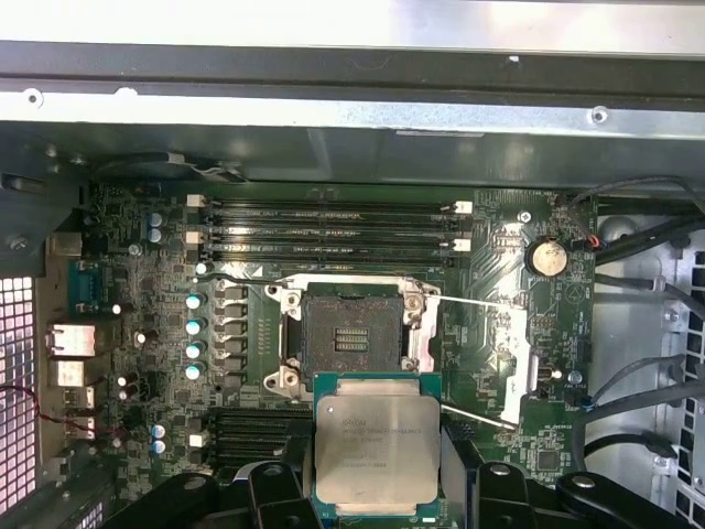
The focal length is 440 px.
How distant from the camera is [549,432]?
264 mm

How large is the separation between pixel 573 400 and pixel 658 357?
2.49 inches

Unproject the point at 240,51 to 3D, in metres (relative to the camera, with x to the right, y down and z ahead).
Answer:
(-0.027, -0.053, 0.105)

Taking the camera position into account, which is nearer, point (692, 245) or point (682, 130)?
point (682, 130)

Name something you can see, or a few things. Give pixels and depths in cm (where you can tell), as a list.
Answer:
- cpu [377, 446]: 14.6 cm
- motherboard [529, 320]
- socket [351, 337]: 25.8 cm

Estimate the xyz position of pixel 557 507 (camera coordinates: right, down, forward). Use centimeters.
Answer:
(4.8, 5.6, 10.1)

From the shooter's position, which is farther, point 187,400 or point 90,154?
point 187,400

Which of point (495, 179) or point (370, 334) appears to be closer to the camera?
point (495, 179)

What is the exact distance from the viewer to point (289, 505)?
0.09m

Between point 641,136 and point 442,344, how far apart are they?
17.3 cm

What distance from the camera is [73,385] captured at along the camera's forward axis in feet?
0.77

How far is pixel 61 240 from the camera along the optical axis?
0.23 m

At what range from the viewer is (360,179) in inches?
9.70

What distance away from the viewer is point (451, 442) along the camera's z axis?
132 mm

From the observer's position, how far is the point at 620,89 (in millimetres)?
106

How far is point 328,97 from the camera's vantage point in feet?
0.35

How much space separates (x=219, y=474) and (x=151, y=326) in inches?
3.83

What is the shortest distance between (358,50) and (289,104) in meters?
0.02
